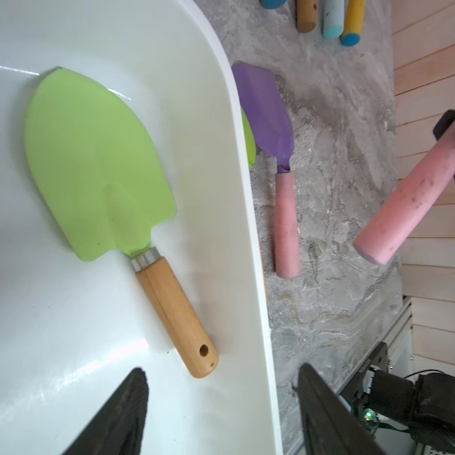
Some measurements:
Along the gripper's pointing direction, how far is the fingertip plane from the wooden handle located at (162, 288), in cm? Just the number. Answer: 6.5
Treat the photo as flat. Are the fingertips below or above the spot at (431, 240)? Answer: below
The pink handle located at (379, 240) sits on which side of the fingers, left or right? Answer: right
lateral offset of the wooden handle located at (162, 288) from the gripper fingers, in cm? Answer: left: 3.8
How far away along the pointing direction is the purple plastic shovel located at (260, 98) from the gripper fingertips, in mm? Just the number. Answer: 198
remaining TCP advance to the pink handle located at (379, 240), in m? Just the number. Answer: 0.080
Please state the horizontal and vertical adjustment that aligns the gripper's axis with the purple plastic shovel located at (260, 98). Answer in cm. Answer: right: 3.5, up: 8.5
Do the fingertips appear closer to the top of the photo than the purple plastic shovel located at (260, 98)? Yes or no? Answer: no
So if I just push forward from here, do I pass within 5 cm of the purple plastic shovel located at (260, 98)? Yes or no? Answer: no
